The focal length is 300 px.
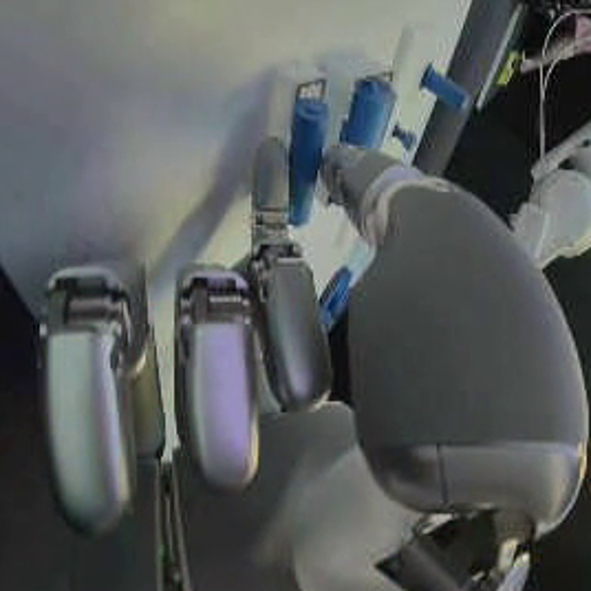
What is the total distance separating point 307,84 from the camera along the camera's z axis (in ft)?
0.355

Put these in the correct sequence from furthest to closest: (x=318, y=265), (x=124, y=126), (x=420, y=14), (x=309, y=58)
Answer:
(x=318, y=265) → (x=420, y=14) → (x=309, y=58) → (x=124, y=126)

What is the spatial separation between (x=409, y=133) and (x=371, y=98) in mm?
110

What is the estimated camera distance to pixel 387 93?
12.8cm

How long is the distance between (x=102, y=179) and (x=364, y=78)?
0.388 ft

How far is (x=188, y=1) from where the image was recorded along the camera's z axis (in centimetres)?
6.6

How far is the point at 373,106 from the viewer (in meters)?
0.126

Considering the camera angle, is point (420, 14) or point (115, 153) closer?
point (115, 153)

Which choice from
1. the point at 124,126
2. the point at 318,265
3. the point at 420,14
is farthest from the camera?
the point at 318,265

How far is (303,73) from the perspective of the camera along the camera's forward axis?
0.360 ft

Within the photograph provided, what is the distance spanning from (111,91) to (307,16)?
3.21 inches

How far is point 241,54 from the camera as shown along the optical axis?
0.297 feet

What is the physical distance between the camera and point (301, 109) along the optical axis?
108 millimetres

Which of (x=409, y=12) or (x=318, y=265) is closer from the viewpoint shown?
(x=409, y=12)

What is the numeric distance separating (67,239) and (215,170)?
61mm

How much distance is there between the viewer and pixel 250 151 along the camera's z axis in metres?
0.125

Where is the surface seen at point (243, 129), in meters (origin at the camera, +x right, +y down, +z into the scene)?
(-0.022, -0.054, 0.113)

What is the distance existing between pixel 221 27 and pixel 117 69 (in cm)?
3.6

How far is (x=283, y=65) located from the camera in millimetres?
108

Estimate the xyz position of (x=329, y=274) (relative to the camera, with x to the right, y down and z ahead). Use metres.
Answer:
(0.038, -0.018, 0.326)

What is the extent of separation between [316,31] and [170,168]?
0.258ft

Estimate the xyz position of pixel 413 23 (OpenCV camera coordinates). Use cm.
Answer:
(8.1, -15.0, 15.7)

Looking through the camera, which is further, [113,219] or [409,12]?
[409,12]
